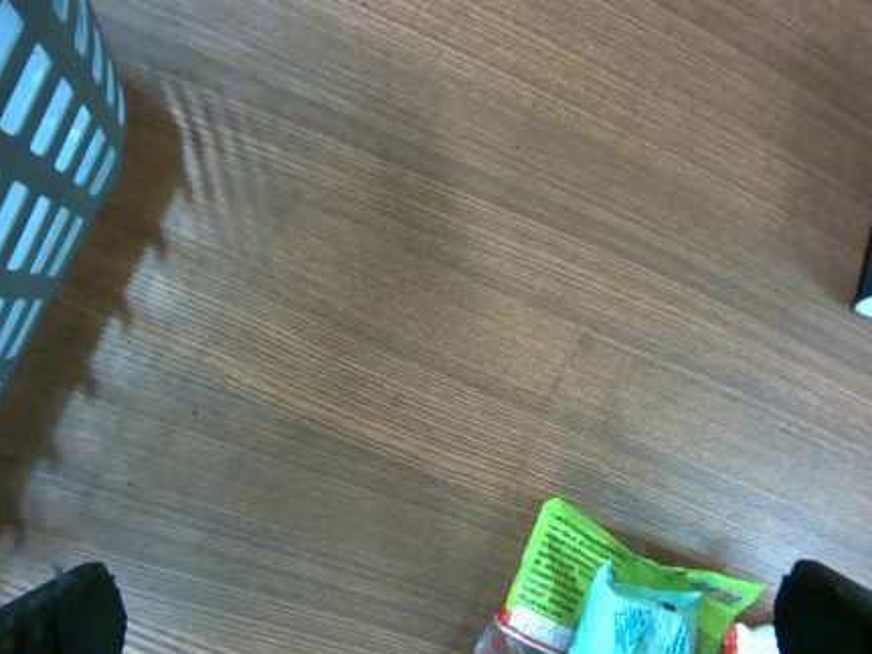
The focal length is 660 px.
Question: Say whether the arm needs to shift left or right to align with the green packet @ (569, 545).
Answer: right

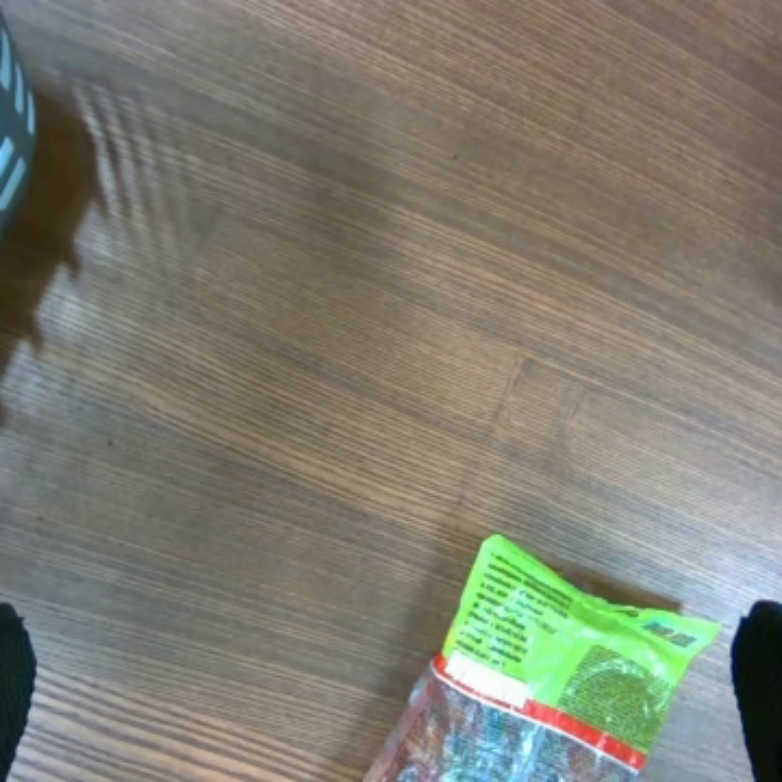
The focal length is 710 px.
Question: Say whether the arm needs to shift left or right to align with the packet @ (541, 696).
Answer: right

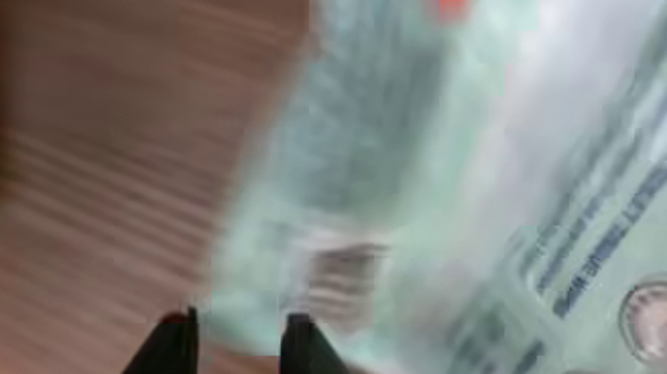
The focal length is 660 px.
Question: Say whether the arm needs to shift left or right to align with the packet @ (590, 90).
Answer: right

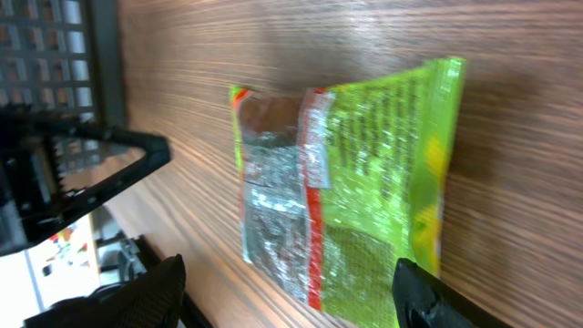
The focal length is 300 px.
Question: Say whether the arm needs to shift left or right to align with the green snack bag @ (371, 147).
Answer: right

